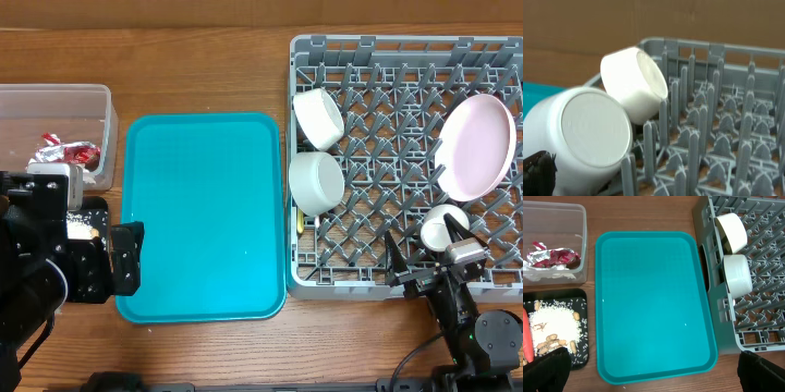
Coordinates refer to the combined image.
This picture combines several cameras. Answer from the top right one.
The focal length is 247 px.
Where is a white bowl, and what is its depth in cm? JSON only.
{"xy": [584, 131], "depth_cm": 24.3}
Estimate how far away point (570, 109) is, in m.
0.243
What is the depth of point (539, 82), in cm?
56.6
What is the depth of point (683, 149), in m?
0.348
